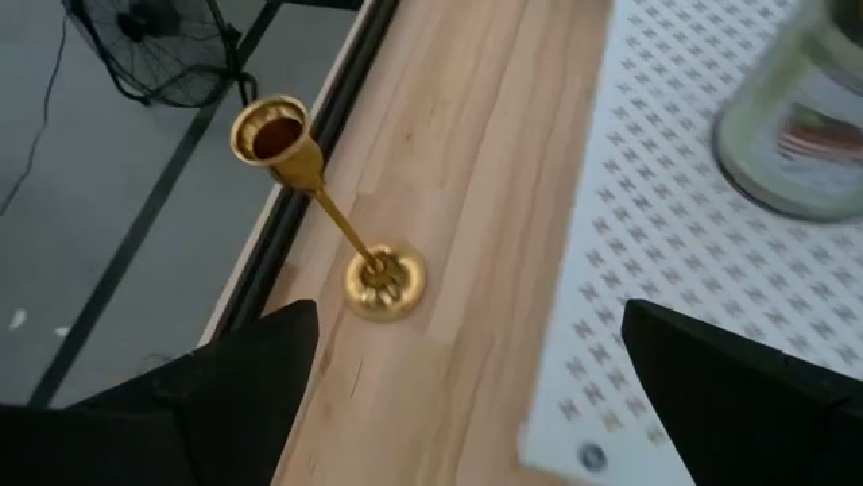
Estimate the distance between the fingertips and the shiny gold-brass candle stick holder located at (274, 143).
That's about 12.4 centimeters.
